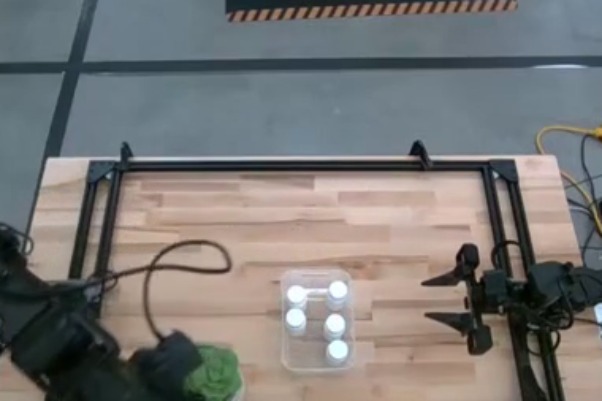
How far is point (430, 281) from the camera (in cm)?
88.1
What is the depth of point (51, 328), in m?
0.49
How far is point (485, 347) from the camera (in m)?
0.81
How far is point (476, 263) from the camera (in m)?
0.88
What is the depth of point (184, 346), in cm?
59.7
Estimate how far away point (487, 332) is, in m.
0.82
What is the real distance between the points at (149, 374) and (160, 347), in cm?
5.0
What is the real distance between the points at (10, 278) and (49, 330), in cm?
10.5
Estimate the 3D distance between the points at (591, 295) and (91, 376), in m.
0.78
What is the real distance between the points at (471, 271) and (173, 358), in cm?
53.8
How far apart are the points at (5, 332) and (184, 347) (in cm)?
18.8
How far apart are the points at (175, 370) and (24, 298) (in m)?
0.18
